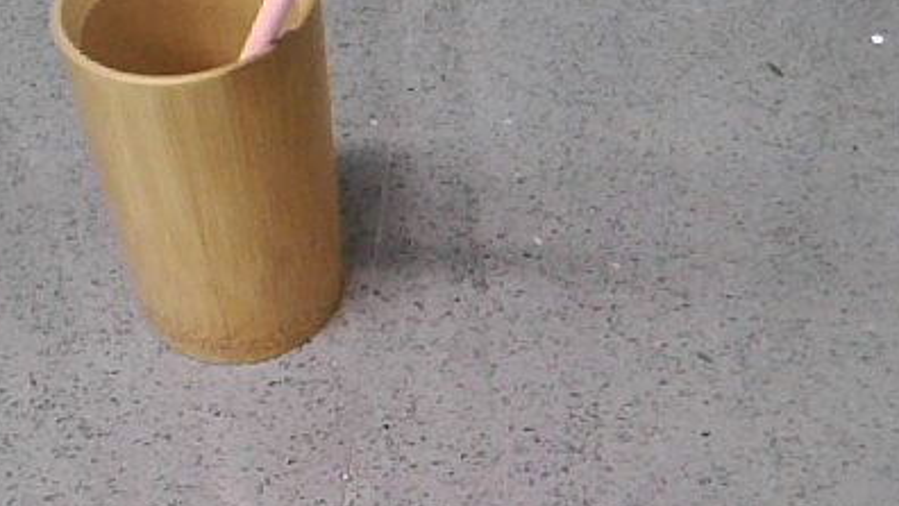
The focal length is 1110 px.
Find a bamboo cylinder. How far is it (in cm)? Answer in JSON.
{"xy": [209, 144], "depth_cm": 32.2}
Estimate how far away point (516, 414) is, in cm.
38.7
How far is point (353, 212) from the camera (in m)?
0.46
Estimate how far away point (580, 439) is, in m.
0.38
